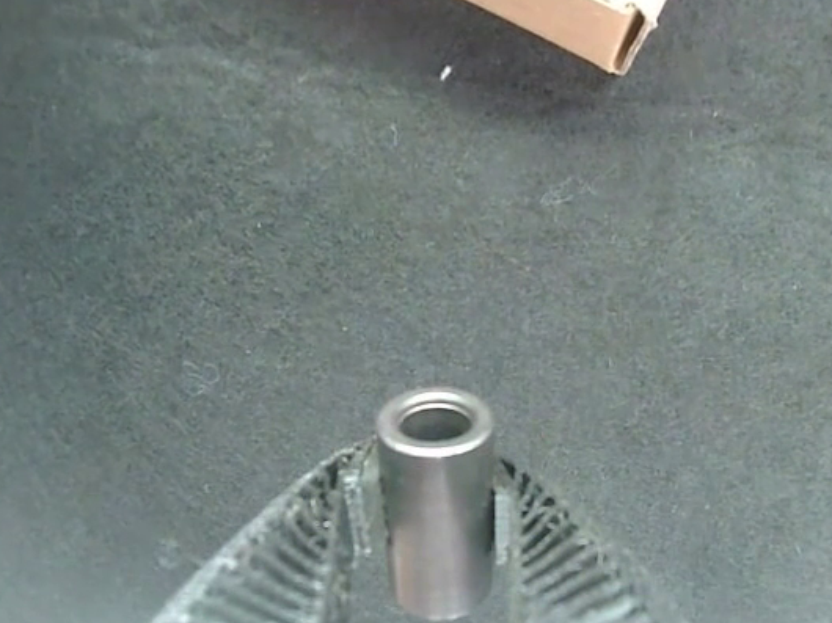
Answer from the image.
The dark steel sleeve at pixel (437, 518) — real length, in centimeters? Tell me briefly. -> It comes to about 4.1 centimeters.
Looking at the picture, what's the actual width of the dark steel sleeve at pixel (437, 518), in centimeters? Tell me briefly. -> It measures about 1.9 centimeters.
